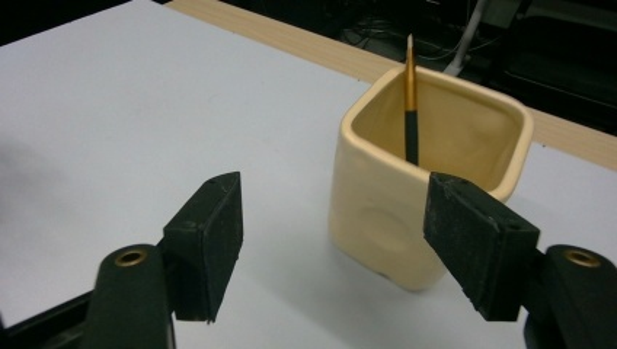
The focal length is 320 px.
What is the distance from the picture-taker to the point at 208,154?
29.2 cm

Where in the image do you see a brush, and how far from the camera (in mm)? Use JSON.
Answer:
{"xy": [411, 109], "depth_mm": 186}

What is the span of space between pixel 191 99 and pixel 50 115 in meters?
0.141

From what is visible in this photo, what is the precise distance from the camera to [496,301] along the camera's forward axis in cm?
7.0

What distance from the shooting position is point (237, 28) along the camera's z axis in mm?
499

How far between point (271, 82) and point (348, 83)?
0.090 metres

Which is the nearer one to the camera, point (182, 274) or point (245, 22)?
point (182, 274)

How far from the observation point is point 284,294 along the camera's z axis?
211 mm

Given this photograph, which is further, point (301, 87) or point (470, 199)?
point (301, 87)

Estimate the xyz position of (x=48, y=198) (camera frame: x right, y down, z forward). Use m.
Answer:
(-0.211, 0.020, 0.256)

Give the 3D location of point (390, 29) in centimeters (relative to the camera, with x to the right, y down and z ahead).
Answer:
(48.2, -84.0, 183.4)

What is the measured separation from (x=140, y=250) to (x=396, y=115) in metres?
0.184

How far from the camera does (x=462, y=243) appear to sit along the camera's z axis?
8.0 cm

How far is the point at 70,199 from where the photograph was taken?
256 millimetres

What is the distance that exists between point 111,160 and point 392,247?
25.5 centimetres

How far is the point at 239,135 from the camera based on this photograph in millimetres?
309

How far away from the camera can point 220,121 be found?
32.3 cm
